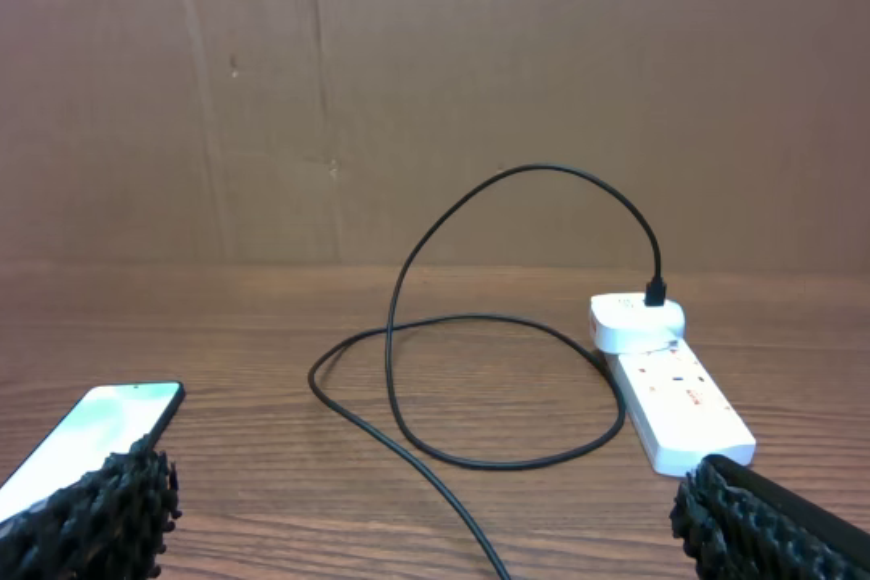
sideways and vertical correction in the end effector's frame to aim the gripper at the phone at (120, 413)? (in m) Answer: The sideways and vertical offset from the gripper's axis to the phone at (120, 413) is 0.237 m to the left and 0.171 m down.
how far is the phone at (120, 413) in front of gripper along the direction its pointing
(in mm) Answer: Still 235 mm.
